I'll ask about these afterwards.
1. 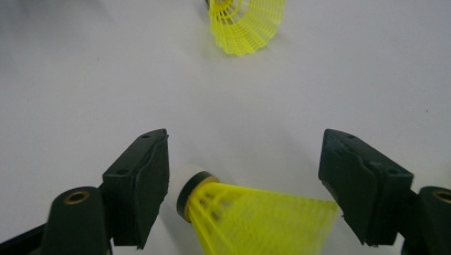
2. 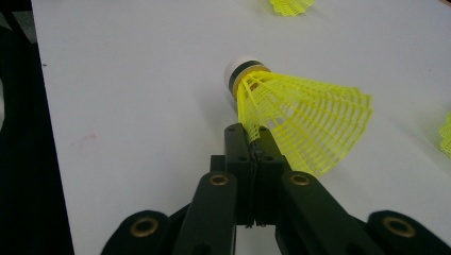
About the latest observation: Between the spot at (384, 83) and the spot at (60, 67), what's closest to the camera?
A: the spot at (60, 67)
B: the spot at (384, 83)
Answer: A: the spot at (60, 67)
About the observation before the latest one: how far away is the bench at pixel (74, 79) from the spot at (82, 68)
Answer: 0.013 m
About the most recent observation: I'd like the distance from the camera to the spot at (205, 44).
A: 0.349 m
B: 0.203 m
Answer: B: 0.203 m
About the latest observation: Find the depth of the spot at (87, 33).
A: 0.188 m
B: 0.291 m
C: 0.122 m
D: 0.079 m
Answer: A: 0.188 m
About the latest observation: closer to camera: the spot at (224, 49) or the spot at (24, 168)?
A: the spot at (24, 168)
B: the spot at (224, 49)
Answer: A: the spot at (24, 168)
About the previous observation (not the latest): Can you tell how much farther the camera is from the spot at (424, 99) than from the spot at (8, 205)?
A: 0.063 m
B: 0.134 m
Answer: A: 0.063 m
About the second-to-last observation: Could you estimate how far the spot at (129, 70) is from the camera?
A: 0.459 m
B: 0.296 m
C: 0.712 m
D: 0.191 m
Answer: D: 0.191 m
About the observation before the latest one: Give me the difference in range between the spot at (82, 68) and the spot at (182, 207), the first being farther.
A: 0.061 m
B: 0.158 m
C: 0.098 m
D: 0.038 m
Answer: A: 0.061 m
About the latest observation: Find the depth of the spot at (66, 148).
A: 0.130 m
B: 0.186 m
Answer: A: 0.130 m
